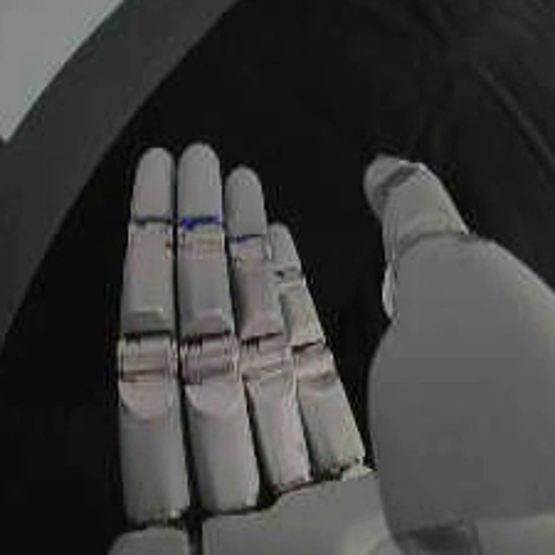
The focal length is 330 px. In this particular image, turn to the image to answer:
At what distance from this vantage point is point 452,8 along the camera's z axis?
29.63 inches

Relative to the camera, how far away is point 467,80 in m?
0.716

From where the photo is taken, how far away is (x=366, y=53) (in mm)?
635

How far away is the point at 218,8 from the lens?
298 millimetres

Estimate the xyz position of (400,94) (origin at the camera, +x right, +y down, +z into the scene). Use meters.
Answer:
(0.254, -0.324, 0.646)

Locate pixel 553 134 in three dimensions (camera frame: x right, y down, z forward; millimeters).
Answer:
(876, -396, 784)

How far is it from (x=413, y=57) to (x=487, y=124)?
248mm

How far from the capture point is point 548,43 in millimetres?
890

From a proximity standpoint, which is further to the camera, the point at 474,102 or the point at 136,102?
the point at 474,102

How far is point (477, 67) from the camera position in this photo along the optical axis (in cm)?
73.5

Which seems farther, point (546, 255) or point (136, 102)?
point (546, 255)

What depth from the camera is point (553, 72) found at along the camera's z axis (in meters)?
0.858

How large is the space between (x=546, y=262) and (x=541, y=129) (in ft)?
1.251

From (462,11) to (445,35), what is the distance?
16.2 cm

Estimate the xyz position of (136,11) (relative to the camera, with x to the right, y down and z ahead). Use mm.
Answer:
(-104, -141, 197)

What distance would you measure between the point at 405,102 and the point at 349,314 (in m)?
0.409

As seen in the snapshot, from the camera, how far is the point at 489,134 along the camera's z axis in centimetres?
70.4

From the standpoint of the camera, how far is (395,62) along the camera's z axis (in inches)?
25.86

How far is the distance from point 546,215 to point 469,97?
35.1 cm

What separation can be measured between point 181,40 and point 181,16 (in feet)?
0.096
